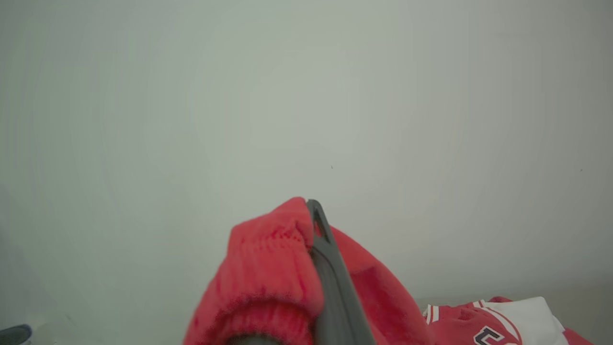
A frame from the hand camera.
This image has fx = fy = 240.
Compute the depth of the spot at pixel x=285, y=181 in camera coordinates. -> around 55.9 centimeters
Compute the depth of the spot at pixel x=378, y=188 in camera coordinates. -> around 52.8 centimeters
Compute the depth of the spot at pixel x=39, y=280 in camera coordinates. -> around 76.1 centimeters
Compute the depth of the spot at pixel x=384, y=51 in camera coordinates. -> around 46.8 centimeters
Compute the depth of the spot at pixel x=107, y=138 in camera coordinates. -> around 60.7 centimeters
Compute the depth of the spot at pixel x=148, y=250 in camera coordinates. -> around 65.9 centimeters
